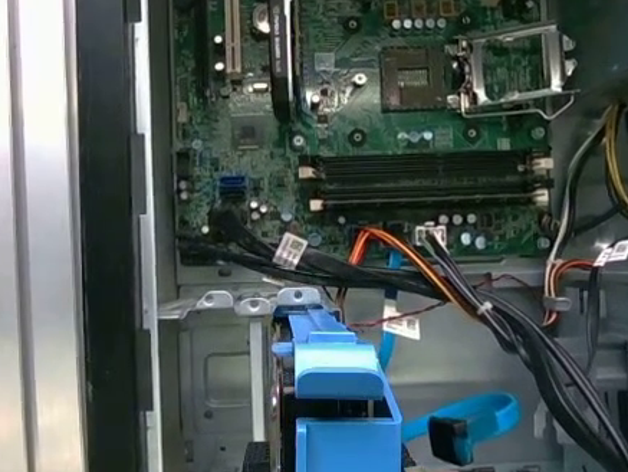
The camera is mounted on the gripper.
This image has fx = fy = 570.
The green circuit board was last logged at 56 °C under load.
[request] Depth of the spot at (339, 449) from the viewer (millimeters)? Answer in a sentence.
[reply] The camera is 109 mm from the spot at (339, 449).
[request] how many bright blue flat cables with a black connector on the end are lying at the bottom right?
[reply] Just one
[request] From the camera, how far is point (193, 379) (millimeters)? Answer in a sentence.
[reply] The depth is 378 mm.
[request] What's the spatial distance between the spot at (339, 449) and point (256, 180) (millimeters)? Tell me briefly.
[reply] Around 277 mm.
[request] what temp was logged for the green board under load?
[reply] 56 °C
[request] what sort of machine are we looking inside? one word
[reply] Computer
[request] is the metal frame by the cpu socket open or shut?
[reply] It's swung open, away from the socket.
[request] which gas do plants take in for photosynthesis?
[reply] Carbon dioxide
